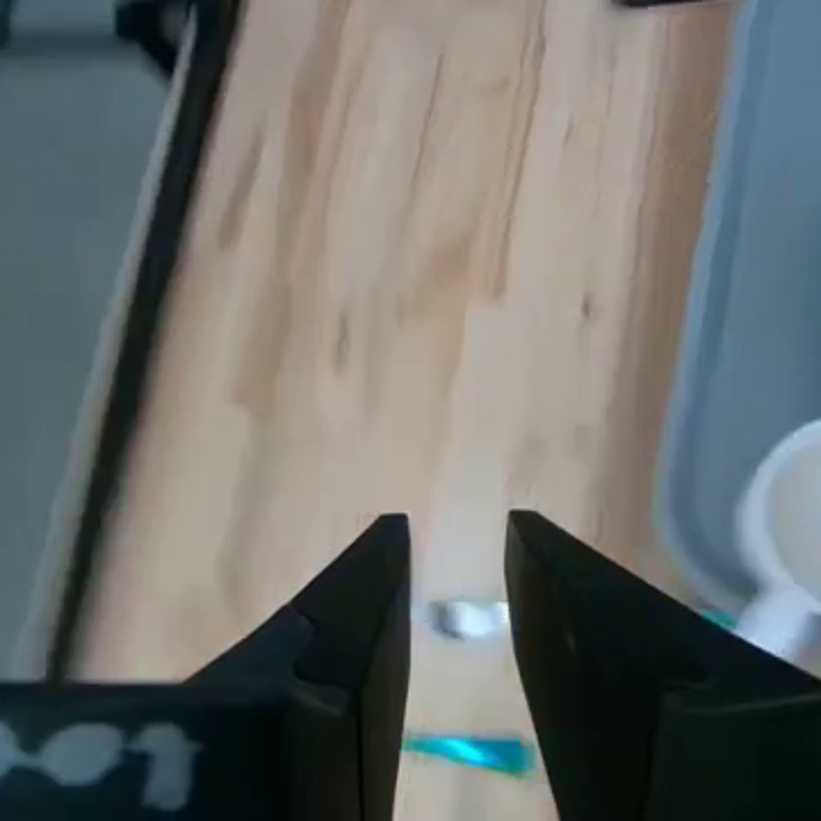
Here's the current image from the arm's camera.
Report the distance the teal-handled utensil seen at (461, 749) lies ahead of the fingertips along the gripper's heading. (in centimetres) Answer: 23 cm.
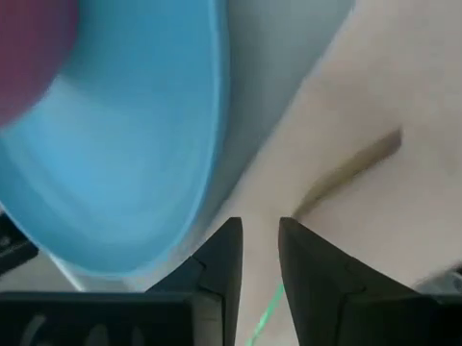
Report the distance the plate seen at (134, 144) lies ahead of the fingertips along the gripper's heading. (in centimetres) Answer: 8 cm.
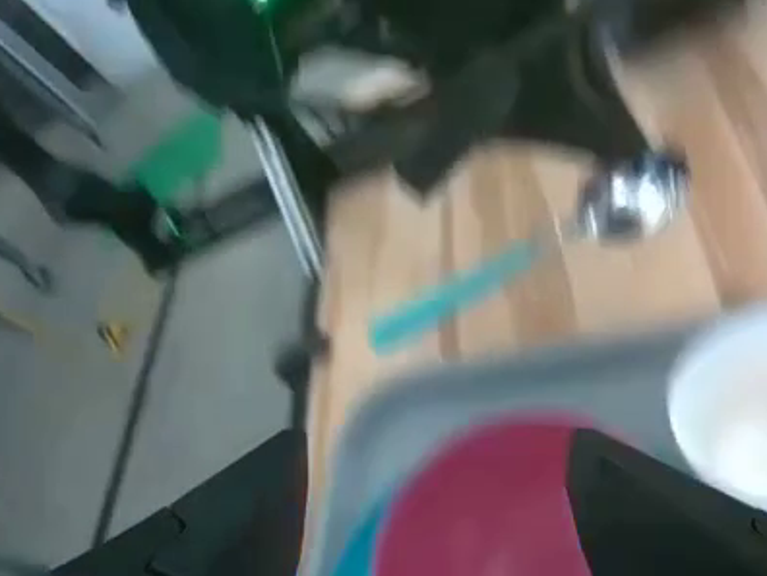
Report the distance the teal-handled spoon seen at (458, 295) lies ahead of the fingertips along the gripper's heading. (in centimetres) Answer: 39 cm.
